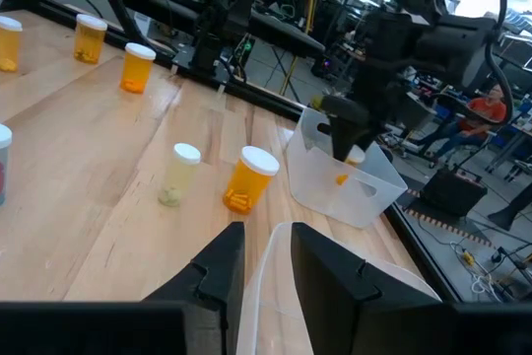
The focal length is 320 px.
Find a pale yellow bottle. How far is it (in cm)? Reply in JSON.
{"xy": [187, 156], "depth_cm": 30.1}
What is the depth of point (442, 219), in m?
3.287
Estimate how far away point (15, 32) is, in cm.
39.3
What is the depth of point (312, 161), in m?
0.415
